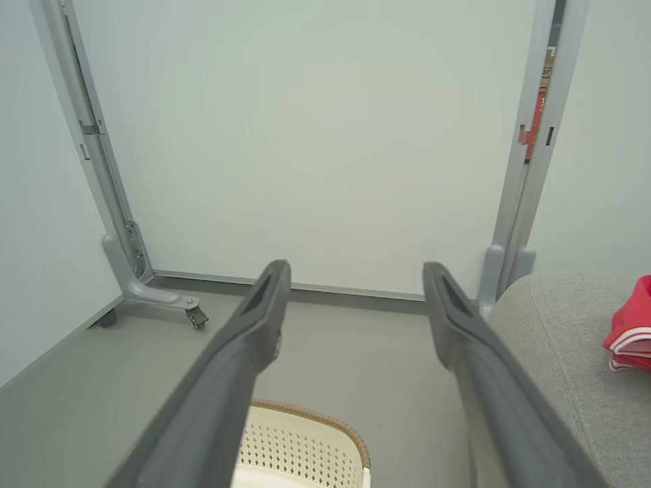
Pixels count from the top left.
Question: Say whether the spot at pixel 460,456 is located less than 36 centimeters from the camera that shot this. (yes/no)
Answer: No.

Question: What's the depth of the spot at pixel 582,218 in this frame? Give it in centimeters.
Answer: 67.0 centimeters.

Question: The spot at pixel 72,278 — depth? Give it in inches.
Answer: 30.1 inches.

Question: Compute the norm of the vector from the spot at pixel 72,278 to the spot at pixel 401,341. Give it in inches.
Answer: 30.4 inches.

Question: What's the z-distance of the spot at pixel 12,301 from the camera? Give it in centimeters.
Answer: 64.8 centimeters.

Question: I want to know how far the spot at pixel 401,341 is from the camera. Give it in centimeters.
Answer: 80.4 centimeters.

